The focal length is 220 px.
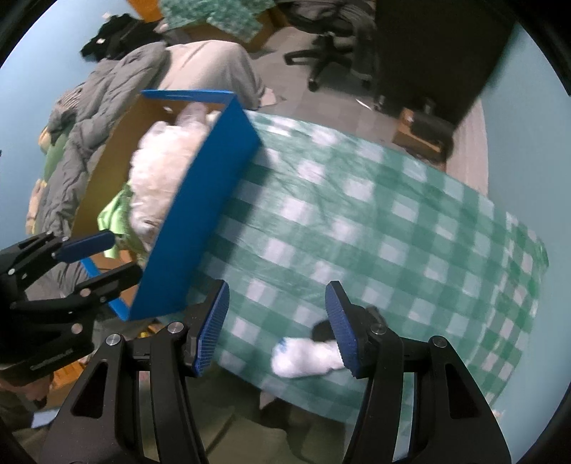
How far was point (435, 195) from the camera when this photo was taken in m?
0.243

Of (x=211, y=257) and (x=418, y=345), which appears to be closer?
(x=418, y=345)

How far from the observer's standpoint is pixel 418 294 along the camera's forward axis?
0.230 meters

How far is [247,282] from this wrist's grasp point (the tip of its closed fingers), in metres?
0.166

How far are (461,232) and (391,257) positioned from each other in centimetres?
11.9

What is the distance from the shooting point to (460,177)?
0.657 metres

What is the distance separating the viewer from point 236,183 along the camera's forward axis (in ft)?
1.035

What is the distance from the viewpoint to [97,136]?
2.219 ft

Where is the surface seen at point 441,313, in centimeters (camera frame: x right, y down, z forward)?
(22.0, 11.1, 21.6)

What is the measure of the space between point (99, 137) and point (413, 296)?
118.4cm

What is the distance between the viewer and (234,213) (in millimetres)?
310

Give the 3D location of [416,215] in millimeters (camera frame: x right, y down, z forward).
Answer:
(186, -20, 248)

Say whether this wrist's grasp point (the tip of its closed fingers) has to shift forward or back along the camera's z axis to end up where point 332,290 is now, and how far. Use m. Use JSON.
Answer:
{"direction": "back", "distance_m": 0.022}

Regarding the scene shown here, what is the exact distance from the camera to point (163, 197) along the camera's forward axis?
0.222m

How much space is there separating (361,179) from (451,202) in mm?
142

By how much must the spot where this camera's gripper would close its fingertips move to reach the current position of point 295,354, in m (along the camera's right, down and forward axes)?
(0.021, 0.102, 0.089)

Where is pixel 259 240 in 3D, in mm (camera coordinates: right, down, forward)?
(-22, 13, 294)

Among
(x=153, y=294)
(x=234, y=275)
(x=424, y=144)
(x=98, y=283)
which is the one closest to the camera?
(x=98, y=283)

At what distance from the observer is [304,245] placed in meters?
0.279

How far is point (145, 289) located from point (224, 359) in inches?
6.02

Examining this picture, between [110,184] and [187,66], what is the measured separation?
0.863 meters

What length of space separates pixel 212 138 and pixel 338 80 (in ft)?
4.135

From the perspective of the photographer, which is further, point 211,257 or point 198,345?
point 211,257

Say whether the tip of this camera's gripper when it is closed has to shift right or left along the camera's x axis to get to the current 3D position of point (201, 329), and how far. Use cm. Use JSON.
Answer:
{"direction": "left", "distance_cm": 3.0}

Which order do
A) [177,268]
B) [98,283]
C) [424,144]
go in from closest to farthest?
[98,283]
[177,268]
[424,144]

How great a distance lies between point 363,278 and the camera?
0.830ft

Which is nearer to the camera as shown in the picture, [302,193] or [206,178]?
[206,178]
